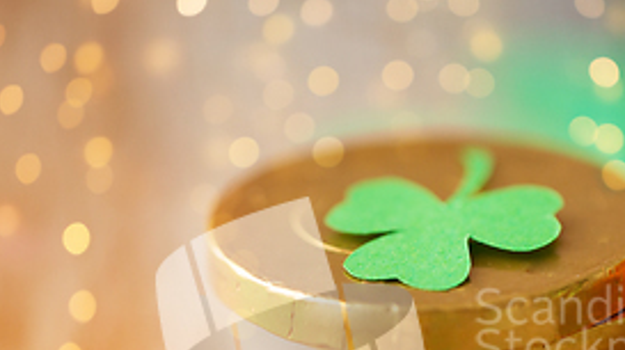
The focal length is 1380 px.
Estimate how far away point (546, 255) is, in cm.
12.2
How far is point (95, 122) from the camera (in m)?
0.159
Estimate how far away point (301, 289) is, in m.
0.116
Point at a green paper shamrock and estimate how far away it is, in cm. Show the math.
Position in the image: (440, 225)
Edge pixels: (330, 227), (559, 209)
Apparent size = √((559 − 330)² + (227 − 209)²) = 230 px
Actual size ≈ 2.1 cm
Distance = focal length × actual size ÷ apparent size = 1380 × 2.1 ÷ 230 = 12.6 cm
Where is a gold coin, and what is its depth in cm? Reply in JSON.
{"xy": [495, 277], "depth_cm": 11.8}
